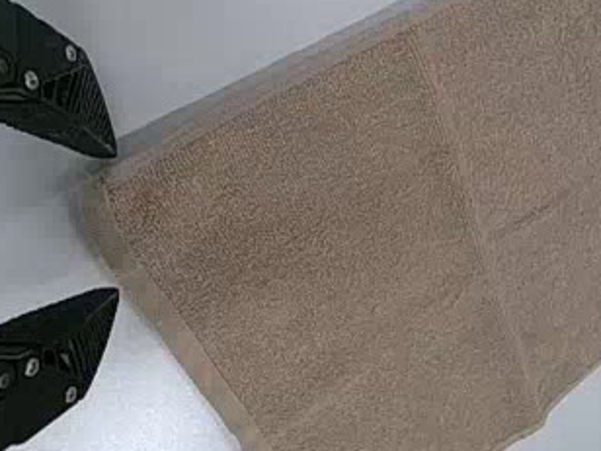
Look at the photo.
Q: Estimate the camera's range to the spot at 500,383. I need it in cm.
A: I'd estimate 33.8 cm.
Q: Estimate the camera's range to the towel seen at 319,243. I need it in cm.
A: 24.5 cm from the camera.
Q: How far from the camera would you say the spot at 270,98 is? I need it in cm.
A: About 21.5 cm.
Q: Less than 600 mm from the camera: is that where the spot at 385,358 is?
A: Yes.
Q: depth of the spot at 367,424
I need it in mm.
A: That's 292 mm.
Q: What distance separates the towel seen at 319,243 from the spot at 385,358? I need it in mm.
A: Somewhere around 98 mm.
